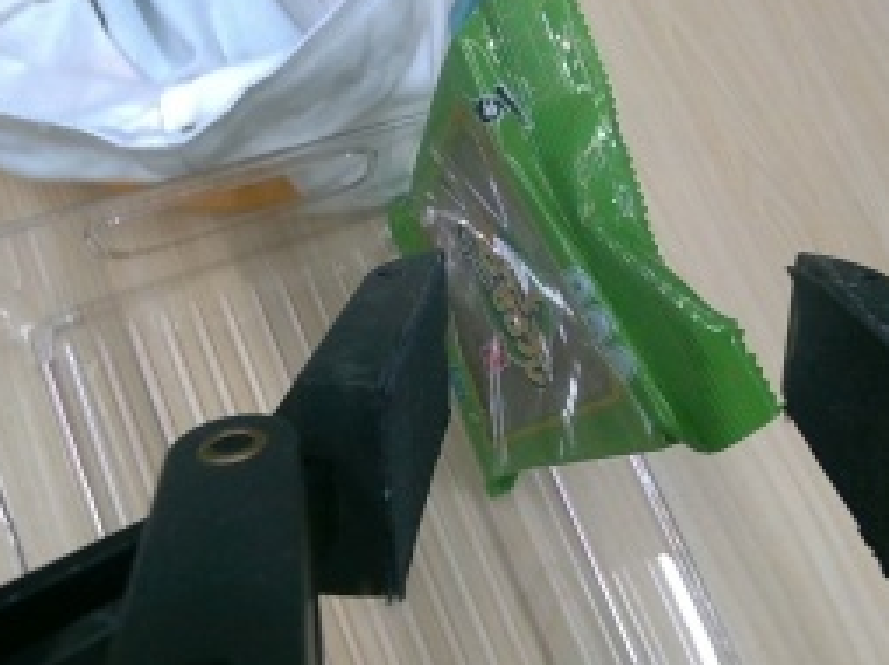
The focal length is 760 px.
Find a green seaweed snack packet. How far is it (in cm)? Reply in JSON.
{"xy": [603, 369], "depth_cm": 17.4}
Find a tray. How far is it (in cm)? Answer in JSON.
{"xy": [138, 309], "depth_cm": 26.8}
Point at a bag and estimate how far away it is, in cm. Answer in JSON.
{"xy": [127, 8], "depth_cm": 28.0}
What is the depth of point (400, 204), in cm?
29.8
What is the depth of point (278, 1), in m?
0.307
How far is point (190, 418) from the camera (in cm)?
26.2
